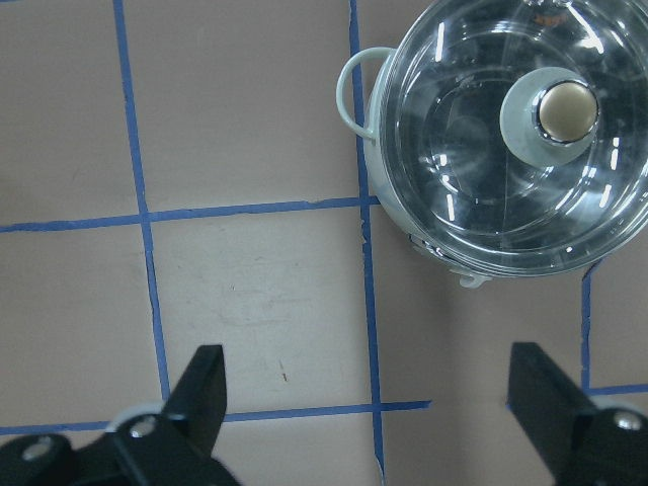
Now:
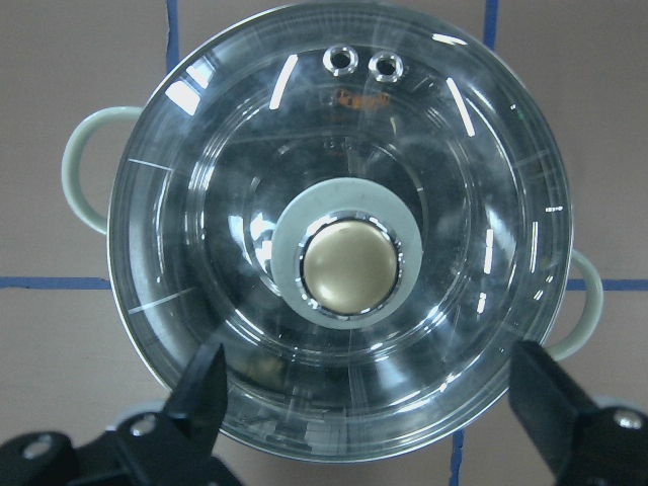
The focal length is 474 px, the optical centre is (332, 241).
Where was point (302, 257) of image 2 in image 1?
[537, 111]
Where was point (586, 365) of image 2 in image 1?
out of view
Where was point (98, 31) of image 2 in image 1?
[299, 14]
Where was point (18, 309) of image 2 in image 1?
[243, 230]
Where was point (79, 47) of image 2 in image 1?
[285, 27]
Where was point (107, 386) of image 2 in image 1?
[311, 286]
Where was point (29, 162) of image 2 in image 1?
[250, 116]
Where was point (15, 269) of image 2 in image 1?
[241, 199]
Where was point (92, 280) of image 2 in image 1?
[298, 203]
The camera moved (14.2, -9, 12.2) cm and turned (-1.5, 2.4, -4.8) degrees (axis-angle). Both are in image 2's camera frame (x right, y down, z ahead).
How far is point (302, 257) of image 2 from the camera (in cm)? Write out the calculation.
Same point in image 1: (537, 111)
Lens distortion: small
With the camera's turn undone = (537, 111) rotated by (1.5, -2.4, 4.8) degrees = (526, 117)
Parallax in x = 526 − 302 = 224 px
Pixels from centre = 526 − 332 = 194 px
Depth = (focal length × move right − pixels from centre × move ahead) ÷ parallax = (474 × 14.2 − 194 × 12.2) ÷ 224 = (6730.8 − 2366.8) ÷ 224 = 4364 ÷ 224 = 19.5 cm
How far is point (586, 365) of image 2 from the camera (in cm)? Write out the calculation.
Same point in image 1: out of view, so can't triangulate
Estimated depth ≈ 40.8 cm
